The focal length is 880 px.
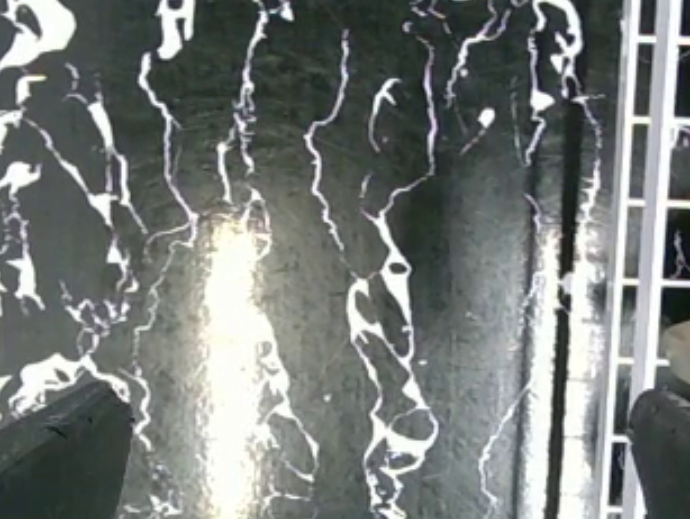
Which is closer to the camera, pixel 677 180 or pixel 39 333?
pixel 677 180

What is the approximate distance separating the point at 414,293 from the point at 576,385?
0.072m

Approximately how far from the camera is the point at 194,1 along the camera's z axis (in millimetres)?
333

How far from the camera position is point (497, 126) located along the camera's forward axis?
1.074 ft

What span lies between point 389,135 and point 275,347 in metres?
0.092

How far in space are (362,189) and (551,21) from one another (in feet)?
0.307

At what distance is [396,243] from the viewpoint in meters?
0.334

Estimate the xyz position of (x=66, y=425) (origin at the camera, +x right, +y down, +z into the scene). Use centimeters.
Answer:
(-3.8, 2.3, 12.1)

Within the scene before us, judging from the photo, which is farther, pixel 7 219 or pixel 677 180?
pixel 7 219

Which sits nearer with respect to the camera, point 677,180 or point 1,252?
point 677,180

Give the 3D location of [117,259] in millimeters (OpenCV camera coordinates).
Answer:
(-87, 0, 344)

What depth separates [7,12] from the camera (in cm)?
34.0

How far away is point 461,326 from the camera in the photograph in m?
0.334

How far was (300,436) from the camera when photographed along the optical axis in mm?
343

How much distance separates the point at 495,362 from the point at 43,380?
17.7 cm

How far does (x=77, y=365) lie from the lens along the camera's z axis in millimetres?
348

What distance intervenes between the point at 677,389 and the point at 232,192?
186 mm

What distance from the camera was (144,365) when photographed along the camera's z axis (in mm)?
346

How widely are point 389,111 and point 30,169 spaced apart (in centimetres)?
14.0

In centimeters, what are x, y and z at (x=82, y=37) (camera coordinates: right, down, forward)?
(-9.9, -8.4, 33.8)

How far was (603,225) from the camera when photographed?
326 mm
